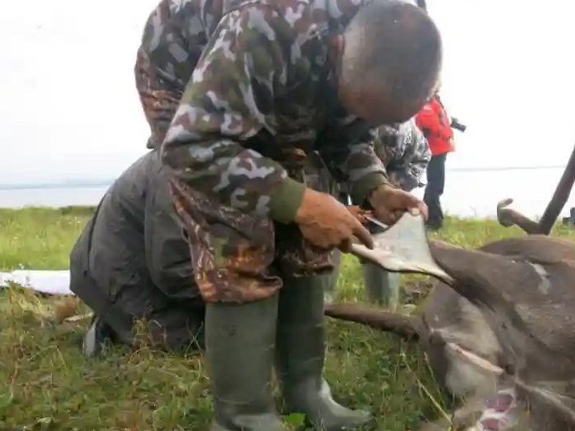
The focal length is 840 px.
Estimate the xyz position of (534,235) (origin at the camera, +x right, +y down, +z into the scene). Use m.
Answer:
(0.70, 0.06, 2.39)

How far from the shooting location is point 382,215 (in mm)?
2228

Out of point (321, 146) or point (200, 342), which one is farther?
point (200, 342)

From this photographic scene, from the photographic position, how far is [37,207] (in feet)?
31.8

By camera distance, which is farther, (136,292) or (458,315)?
(136,292)

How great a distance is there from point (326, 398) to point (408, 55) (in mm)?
1004

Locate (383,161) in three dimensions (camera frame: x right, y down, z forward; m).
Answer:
(0.40, -0.23, 3.56)

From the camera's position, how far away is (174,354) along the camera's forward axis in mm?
2947

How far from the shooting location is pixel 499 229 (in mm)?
6127

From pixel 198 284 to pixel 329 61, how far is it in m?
0.60

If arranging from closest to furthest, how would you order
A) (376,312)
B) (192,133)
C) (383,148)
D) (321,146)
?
(192,133)
(321,146)
(376,312)
(383,148)

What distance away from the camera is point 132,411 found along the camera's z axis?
2299 millimetres

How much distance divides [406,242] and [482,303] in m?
0.30

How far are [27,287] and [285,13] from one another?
265 centimetres

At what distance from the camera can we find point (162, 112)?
2.23m

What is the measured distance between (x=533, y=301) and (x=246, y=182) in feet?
2.67

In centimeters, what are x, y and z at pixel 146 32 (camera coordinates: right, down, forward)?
(-37, -47, 220)

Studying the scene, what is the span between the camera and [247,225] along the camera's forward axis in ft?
6.23

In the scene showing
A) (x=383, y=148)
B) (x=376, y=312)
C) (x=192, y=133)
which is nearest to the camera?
(x=192, y=133)

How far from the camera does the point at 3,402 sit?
92.3 inches

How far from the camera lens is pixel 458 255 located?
225 cm

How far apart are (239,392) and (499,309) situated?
2.30 feet

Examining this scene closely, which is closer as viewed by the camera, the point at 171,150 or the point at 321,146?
the point at 171,150
